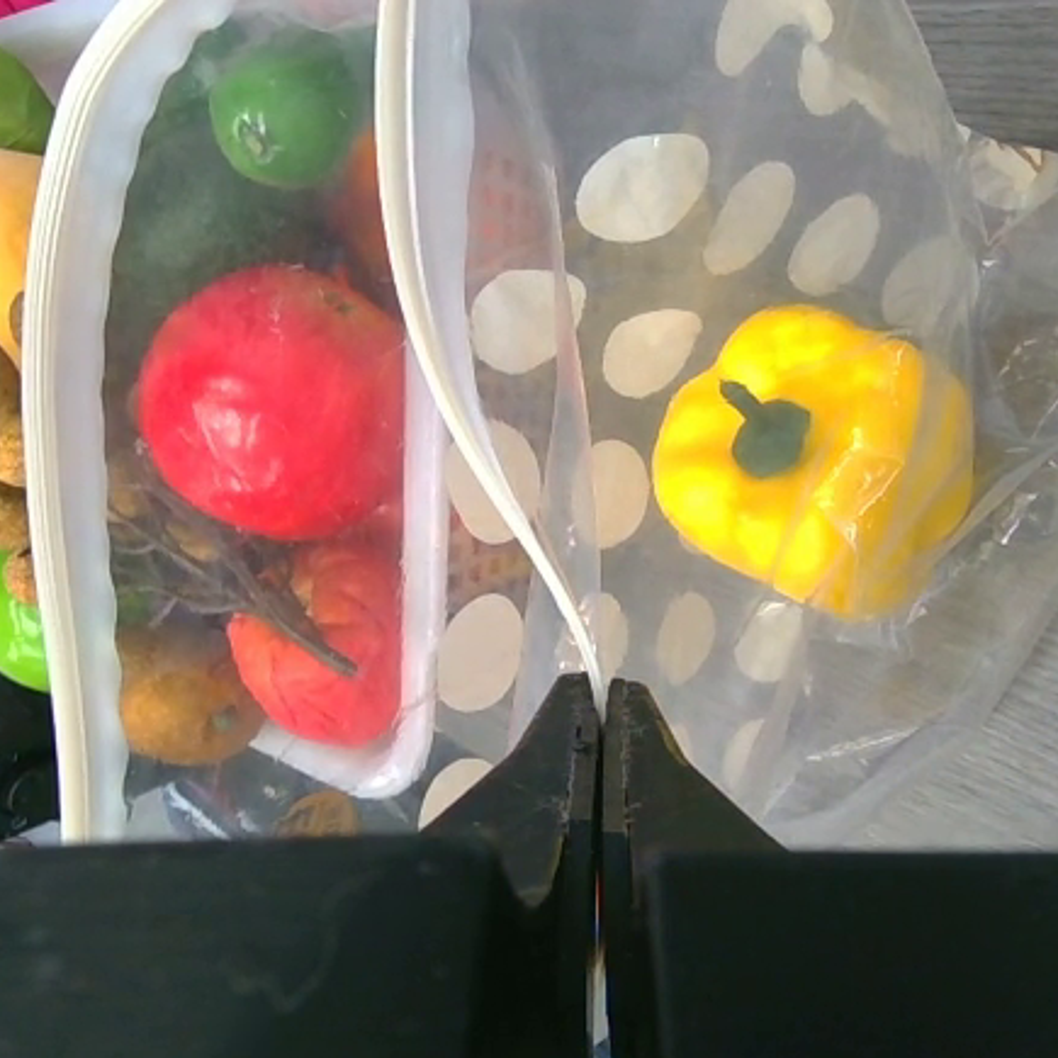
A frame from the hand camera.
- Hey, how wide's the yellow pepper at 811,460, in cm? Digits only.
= 6.3
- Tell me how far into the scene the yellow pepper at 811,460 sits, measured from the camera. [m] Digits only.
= 0.223
